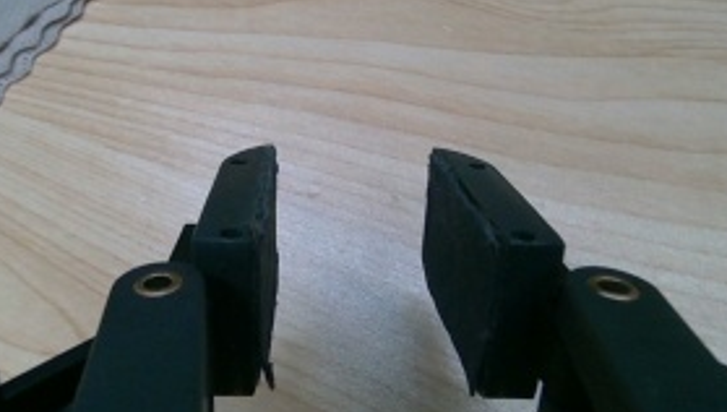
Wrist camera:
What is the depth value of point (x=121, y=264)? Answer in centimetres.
12.9

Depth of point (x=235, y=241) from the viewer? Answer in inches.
2.8

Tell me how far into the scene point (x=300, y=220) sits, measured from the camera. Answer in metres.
0.134

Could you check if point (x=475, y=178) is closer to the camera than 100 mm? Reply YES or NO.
YES

